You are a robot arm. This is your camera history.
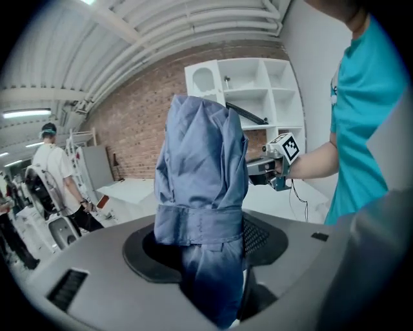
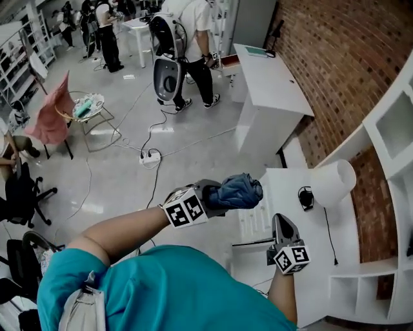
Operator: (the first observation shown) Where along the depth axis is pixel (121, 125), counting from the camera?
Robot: 1.353 m
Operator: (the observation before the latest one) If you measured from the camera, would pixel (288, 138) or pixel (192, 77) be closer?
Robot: pixel (288, 138)
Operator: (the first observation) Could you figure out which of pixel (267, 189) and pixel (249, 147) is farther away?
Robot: pixel (249, 147)
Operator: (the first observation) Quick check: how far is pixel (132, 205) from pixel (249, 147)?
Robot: 1.552 m
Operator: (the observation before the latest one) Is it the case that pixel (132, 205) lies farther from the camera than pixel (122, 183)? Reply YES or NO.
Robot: NO
